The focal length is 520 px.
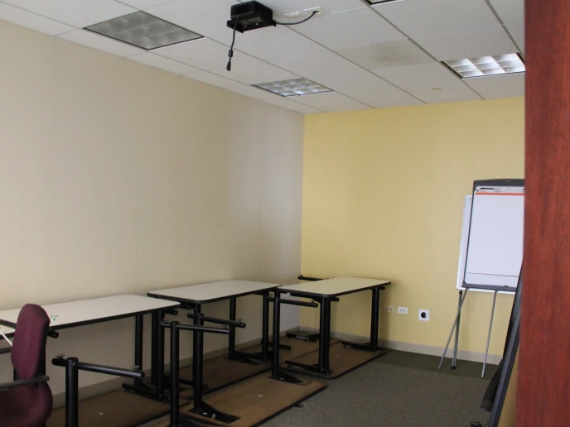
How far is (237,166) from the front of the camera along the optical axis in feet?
17.2

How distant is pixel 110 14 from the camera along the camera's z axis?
3.18 meters

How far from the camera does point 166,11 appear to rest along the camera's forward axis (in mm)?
3097

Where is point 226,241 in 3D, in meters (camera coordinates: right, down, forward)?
(-0.58, 0.28, 5.18)

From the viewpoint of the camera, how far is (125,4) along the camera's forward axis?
3.02m

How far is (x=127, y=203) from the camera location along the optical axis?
4.20 meters

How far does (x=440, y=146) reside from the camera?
17.7ft

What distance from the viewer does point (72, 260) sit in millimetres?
3810

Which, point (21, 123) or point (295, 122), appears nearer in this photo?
point (21, 123)

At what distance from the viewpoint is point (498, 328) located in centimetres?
503

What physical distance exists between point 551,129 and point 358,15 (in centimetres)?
209

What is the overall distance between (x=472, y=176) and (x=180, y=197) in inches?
114

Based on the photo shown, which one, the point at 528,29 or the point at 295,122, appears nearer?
the point at 528,29

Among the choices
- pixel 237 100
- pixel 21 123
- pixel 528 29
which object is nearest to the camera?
pixel 528 29

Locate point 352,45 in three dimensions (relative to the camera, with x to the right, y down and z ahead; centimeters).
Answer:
(47, -117, 361)

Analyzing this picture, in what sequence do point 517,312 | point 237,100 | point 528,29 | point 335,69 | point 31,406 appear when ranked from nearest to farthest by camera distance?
point 528,29 → point 517,312 → point 31,406 → point 335,69 → point 237,100

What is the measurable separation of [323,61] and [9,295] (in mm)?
2772

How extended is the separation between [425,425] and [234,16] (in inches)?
118

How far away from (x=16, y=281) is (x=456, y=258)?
397 cm

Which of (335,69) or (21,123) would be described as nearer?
(21,123)

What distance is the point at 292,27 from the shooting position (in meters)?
3.30

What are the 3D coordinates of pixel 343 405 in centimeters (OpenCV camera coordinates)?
(45, 147, 395)

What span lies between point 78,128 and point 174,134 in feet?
3.05
